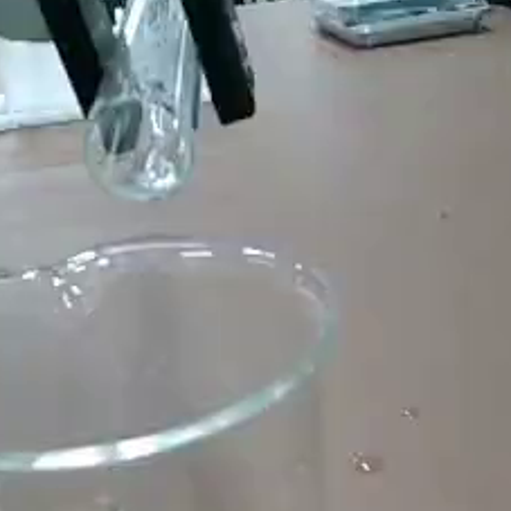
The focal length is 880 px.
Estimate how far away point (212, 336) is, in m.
0.184
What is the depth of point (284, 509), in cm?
23.0
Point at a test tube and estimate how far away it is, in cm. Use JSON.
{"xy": [145, 111], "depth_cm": 20.5}
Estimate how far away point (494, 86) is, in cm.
65.3
